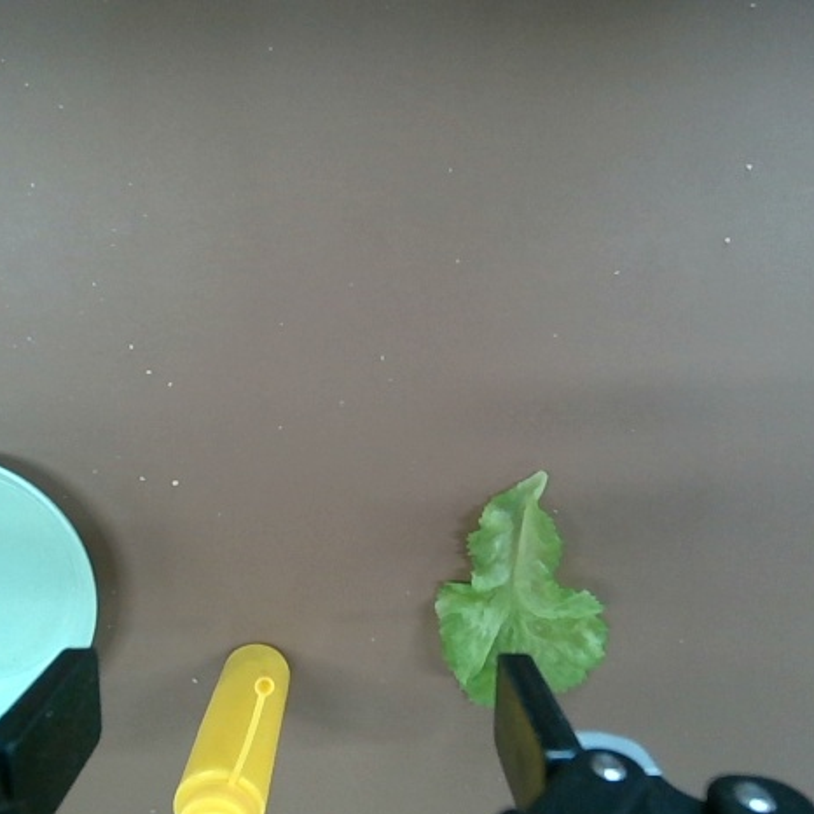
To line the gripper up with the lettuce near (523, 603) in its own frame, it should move 13.2 centimetres to the right and 9.8 centimetres down.
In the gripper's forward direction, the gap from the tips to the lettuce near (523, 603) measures 28.6 centimetres.
